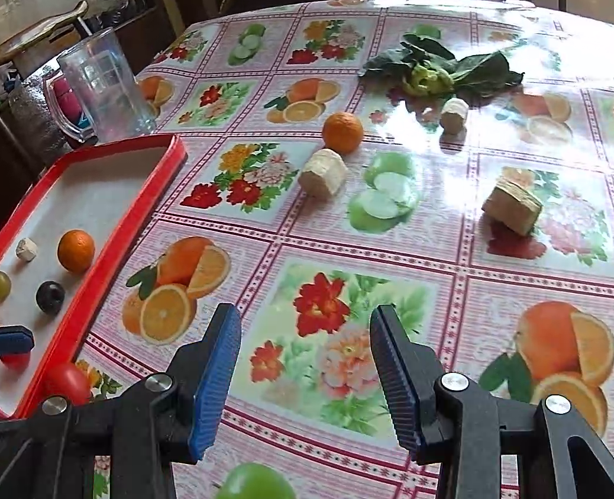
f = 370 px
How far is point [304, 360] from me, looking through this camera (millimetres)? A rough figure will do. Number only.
190
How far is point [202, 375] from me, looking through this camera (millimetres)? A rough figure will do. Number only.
83
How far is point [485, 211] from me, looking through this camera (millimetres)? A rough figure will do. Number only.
218
